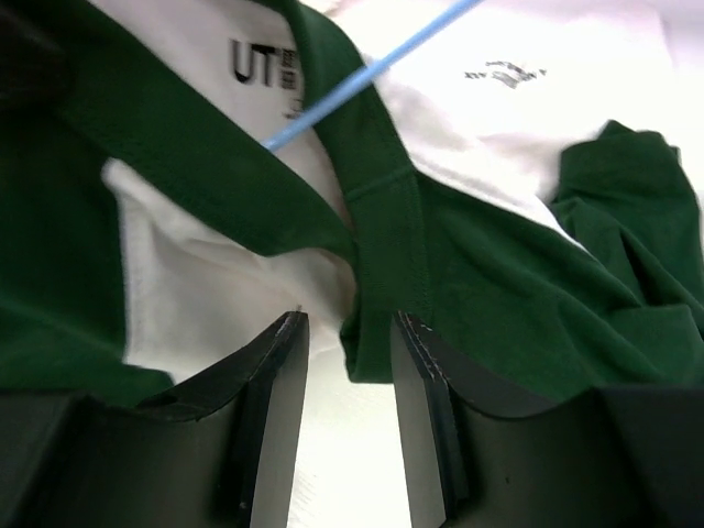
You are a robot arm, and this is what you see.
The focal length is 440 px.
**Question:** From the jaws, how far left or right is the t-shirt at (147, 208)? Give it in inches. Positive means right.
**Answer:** -2.0

